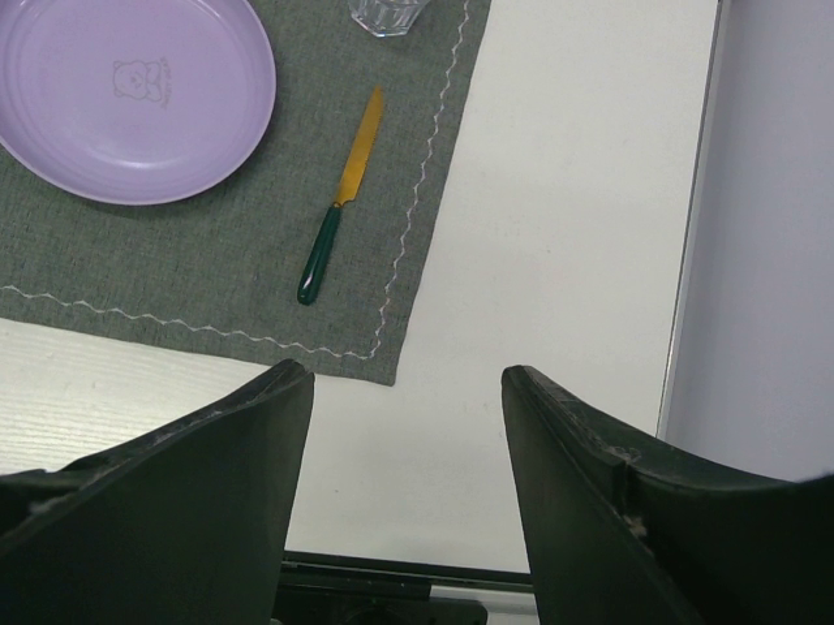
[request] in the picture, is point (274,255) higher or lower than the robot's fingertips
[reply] Higher.
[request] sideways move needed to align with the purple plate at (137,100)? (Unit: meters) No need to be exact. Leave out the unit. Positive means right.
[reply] -0.21
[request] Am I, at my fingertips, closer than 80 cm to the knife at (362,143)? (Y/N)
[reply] Y.
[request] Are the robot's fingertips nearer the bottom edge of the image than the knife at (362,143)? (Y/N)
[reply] Y.
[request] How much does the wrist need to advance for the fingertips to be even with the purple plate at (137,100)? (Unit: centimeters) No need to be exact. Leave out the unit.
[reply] 28
